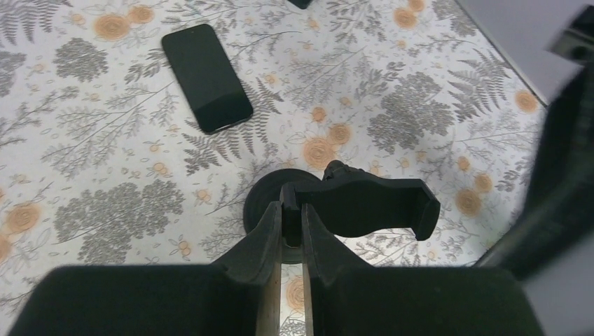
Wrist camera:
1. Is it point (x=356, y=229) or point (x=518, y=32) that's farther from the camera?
point (x=518, y=32)
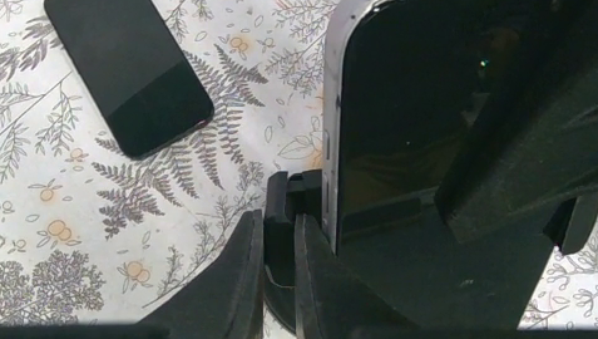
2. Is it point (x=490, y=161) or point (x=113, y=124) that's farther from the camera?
point (x=113, y=124)
